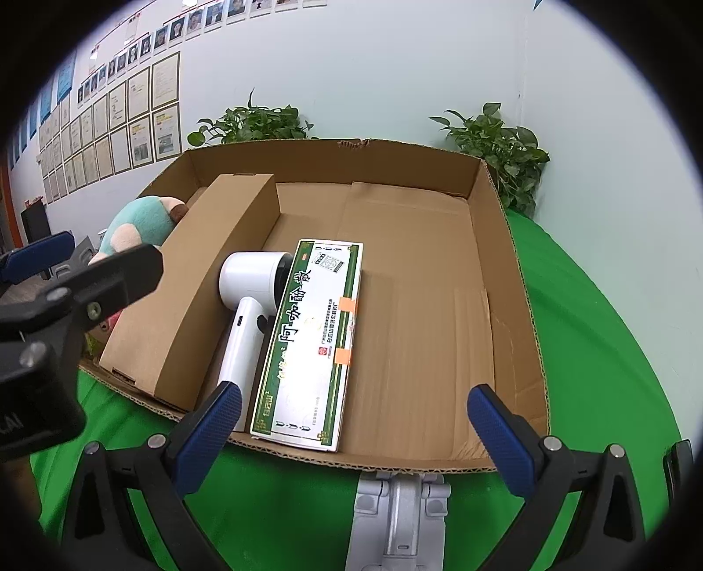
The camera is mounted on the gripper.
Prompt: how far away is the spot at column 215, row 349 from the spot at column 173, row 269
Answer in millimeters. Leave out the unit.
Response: 84

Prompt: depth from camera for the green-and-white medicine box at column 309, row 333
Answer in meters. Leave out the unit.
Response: 0.20

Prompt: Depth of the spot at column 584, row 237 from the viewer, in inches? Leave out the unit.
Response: 20

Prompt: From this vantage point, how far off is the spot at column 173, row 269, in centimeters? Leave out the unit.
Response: 20

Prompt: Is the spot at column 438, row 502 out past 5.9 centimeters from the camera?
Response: Yes

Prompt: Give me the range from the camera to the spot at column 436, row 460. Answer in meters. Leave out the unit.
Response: 0.18

